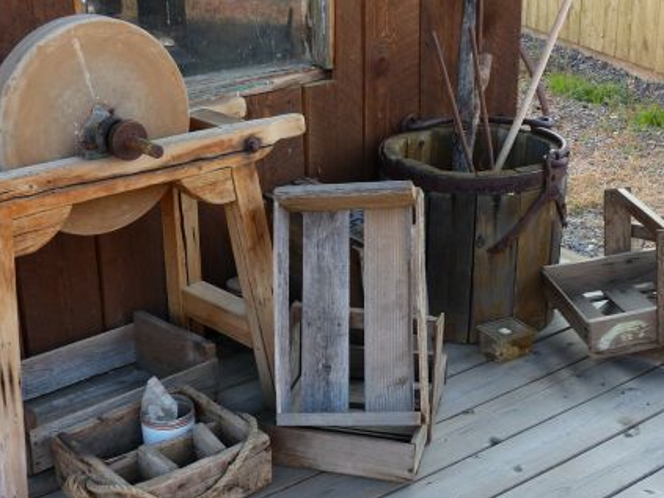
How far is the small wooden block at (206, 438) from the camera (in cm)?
289.6
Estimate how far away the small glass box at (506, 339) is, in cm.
365.6
